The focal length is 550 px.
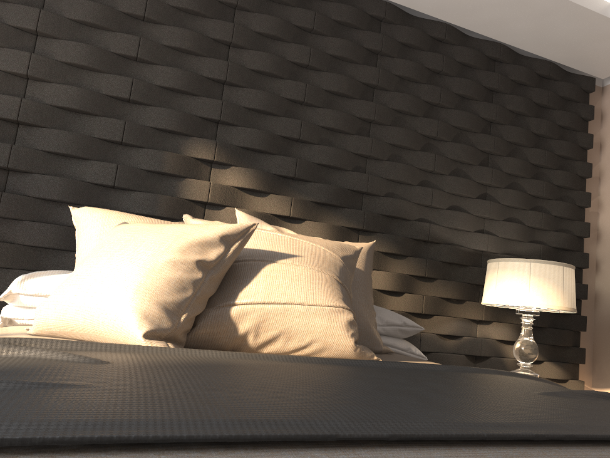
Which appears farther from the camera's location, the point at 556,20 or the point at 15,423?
the point at 556,20

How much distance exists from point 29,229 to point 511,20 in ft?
8.77

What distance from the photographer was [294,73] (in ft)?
9.33

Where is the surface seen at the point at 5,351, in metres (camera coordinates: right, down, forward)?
(-0.51, 0.21, 1.01)

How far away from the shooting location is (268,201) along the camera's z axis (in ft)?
8.93

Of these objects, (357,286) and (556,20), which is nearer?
(357,286)

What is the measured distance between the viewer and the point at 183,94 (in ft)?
8.71

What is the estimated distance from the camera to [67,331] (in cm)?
150

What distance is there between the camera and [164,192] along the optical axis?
258 centimetres

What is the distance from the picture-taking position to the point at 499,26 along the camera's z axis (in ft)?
10.2

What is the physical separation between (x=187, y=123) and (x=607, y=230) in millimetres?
2700

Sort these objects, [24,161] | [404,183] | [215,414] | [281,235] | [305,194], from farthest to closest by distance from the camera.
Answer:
[404,183] > [305,194] > [24,161] > [281,235] > [215,414]

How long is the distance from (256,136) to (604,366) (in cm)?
256

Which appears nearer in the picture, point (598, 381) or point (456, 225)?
point (456, 225)

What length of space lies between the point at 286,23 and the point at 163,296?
188 cm

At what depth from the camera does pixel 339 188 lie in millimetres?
2833

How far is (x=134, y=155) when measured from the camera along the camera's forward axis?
2.55 m

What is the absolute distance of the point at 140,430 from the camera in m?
0.64

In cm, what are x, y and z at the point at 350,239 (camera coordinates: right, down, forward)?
(24, 5, 286)

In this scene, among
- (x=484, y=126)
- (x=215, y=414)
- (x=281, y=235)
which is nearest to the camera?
(x=215, y=414)

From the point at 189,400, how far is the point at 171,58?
219 centimetres

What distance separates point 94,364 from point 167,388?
0.21m

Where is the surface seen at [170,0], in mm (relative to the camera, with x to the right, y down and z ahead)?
(-628, -1075, 2661)
